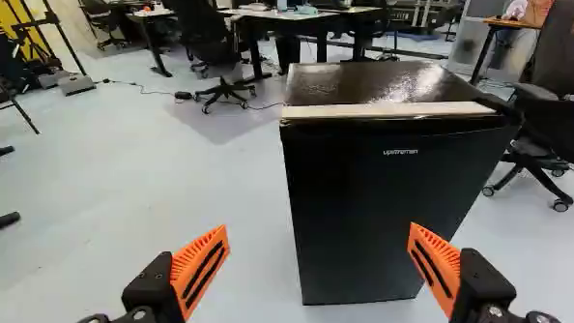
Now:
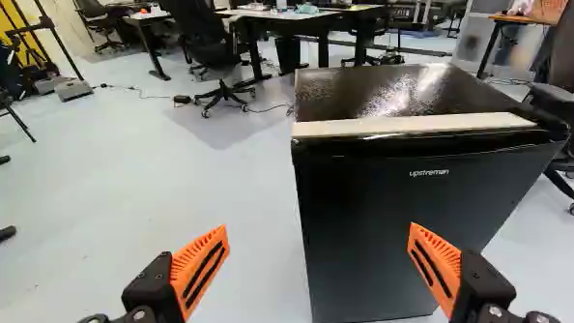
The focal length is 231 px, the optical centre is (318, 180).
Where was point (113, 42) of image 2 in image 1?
[116, 39]
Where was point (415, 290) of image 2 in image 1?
[400, 274]
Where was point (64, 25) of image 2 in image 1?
[68, 21]
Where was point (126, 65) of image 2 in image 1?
[128, 61]
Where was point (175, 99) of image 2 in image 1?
[176, 95]
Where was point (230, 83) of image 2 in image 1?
[230, 81]
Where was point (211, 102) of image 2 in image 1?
[211, 99]
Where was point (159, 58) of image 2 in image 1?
[162, 55]
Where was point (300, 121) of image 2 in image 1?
[289, 105]
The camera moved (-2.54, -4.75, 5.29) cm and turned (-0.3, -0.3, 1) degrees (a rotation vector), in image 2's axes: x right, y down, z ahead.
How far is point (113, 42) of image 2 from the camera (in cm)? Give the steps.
Match in image 1: (116, 39)
Lens distortion: too large to triangulate
Estimated depth ≈ 462.3 cm
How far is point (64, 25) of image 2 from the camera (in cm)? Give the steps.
Match in image 1: (68, 21)
Lens distortion: too large to triangulate
Estimated depth ≈ 401.6 cm
